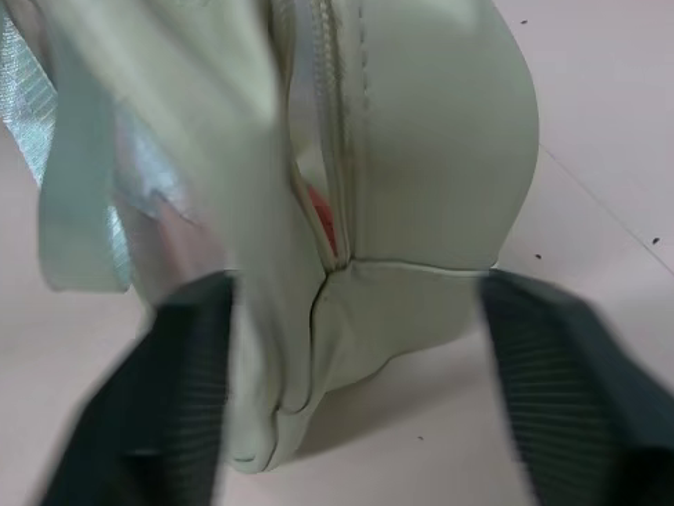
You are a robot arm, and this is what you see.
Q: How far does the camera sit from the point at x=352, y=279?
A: 12.0cm.
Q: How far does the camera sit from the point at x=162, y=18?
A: 8.9cm.
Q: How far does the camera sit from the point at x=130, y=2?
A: 8.7cm.
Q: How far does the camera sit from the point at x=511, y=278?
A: 9.4cm.
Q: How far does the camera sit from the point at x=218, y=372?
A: 8.3cm.
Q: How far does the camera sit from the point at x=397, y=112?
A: 10.0cm.
